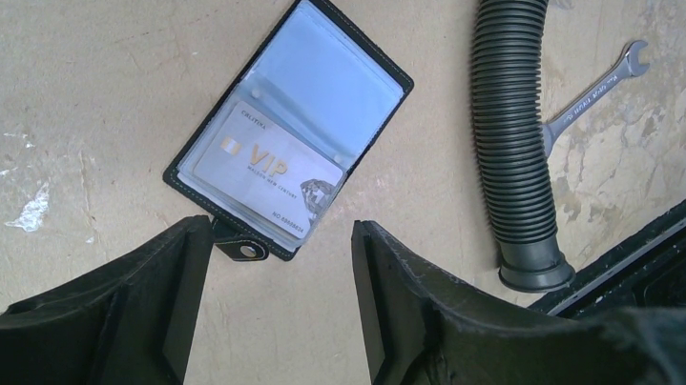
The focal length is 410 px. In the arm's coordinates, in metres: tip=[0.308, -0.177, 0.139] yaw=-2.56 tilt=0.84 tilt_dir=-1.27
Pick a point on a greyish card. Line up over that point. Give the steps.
Greyish card: at (258, 163)
Going straight down, the gripper lands at: (232, 188)
Offset right in the picture ≈ 0.016 m
Offset up in the picture ≈ 0.016 m
Picture right, in the arm's axes = (cos(yaw), sin(yaw)) = (cos(-2.56), sin(-2.56)) = (-0.836, -0.549)
Picture up, in the arm's axes = (-sin(yaw), cos(yaw)) = (0.549, -0.836)
Move = offset right × picture right + offset up × picture up = 0.016 × (-0.836, -0.549) + 0.016 × (0.549, -0.836) = (-0.005, -0.022) m
Goal = tip + move = (0.308, -0.177) + (-0.005, -0.022) = (0.303, -0.199) m
Distance to move = √((-0.005)² + (-0.022)²) = 0.023 m
Lined up before the move (within 0.02 m)? 0.023 ≥ 0.02, so no
